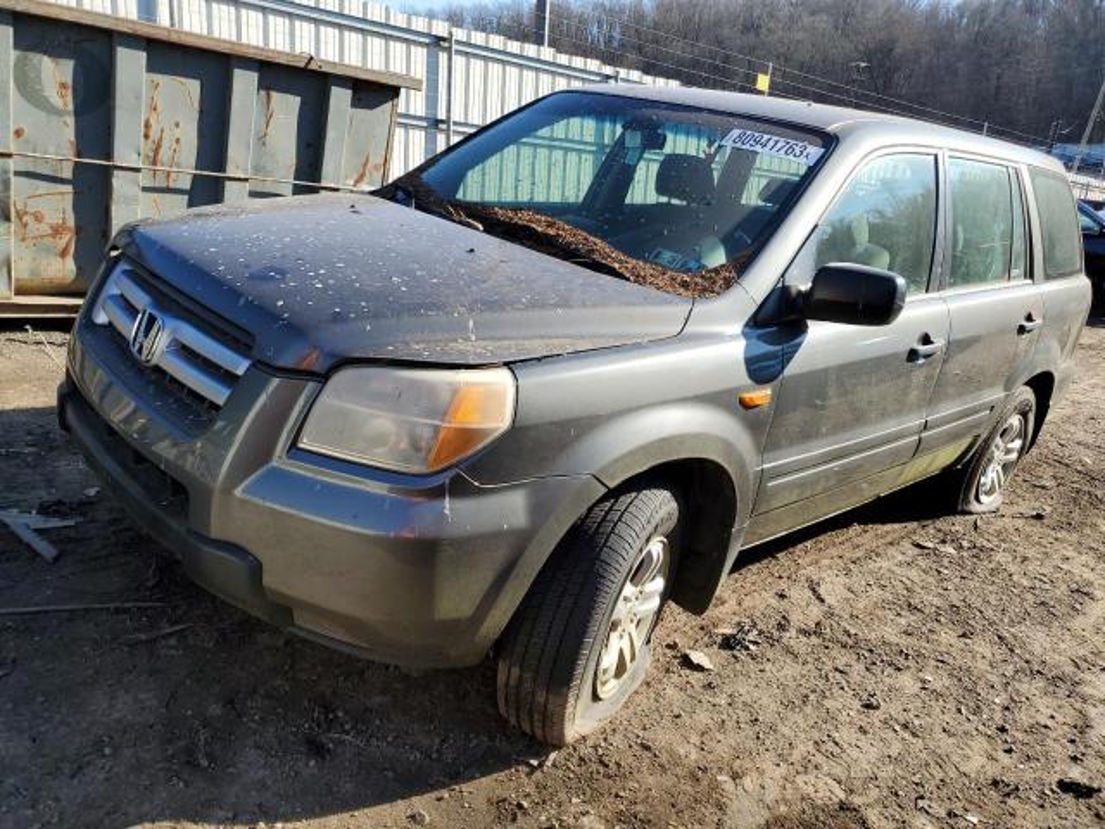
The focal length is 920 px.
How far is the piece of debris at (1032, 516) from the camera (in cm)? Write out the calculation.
Opposite edges: (1012, 516), (1047, 516)
Actual size ≈ 19.5 cm
Size in pixels = 1047 - 1012 = 35 px
Distance from the camera = focal length · actual size / size in pixels = 920 · 19.5 / 35 = 512.6 cm
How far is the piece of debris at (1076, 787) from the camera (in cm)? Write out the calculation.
Opposite edges: (1055, 782), (1100, 793)
Actual size ≈ 14.2 cm
Size in pixels = √((1100 - 1055)² + (793 - 782)²) = 46 px
Distance from the camera = focal length · actual size / size in pixels = 920 · 14.2 / 46 = 284.0 cm
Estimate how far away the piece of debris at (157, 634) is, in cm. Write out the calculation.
Opposite edges: (123, 642), (192, 625)
Actual size ≈ 21.8 cm
Size in pixels = √((192 - 123)² + (642 - 625)²) = 71 px
Distance from the camera = focal length · actual size / size in pixels = 920 · 21.8 / 71 = 282.5 cm
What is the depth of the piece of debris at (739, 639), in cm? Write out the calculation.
Opposite edges: (717, 635), (761, 635)
Actual size ≈ 16.1 cm
Size in pixels = 761 - 717 = 44 px
Distance from the camera = focal length · actual size / size in pixels = 920 · 16.1 / 44 = 336.6 cm
